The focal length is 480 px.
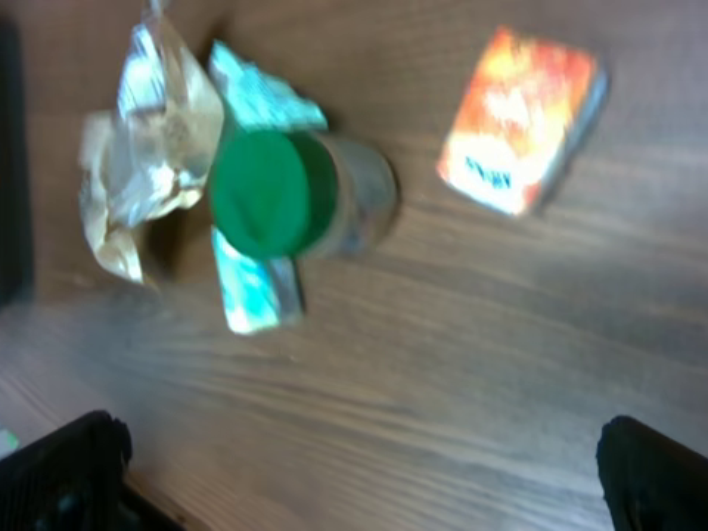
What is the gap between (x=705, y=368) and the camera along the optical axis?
0.205 m

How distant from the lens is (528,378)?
0.251m

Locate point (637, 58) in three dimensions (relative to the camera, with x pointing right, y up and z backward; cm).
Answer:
(12.8, 9.3, -20.9)

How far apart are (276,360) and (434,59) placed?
0.231 metres

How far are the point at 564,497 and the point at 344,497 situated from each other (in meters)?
0.151

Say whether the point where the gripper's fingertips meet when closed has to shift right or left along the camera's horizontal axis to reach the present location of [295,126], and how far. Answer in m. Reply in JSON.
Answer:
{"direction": "left", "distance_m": 0.038}

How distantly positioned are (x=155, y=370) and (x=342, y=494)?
22.0 centimetres

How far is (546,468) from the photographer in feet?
0.820

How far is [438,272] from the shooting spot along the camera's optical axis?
27.5 centimetres

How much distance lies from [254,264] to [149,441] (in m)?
0.263

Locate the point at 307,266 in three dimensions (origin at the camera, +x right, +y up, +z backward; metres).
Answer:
(-0.032, 0.000, -0.331)

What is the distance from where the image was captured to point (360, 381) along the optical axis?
315 millimetres

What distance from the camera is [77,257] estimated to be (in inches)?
20.25

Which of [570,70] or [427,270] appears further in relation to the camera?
[427,270]

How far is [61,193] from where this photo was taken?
1.707 ft

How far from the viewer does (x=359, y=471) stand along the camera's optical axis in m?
0.323

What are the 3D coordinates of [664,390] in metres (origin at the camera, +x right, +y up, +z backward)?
(0.144, -0.058, -0.215)

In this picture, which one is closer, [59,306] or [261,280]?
[261,280]

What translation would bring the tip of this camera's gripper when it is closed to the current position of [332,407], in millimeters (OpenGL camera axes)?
(-18, -64, -236)

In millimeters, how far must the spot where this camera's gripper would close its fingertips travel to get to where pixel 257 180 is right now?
166

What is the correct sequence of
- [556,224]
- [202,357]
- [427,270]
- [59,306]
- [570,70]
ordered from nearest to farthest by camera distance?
[570,70] < [556,224] < [427,270] < [202,357] < [59,306]

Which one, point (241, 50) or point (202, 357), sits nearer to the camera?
point (241, 50)

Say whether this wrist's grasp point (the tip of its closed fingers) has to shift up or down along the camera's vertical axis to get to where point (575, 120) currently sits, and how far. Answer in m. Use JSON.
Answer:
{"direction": "up", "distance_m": 0.098}

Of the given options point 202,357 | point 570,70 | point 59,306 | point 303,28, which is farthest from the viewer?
point 59,306

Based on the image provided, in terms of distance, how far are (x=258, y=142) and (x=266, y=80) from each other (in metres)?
0.098

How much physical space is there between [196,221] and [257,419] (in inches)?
6.51

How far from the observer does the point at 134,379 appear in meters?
0.473
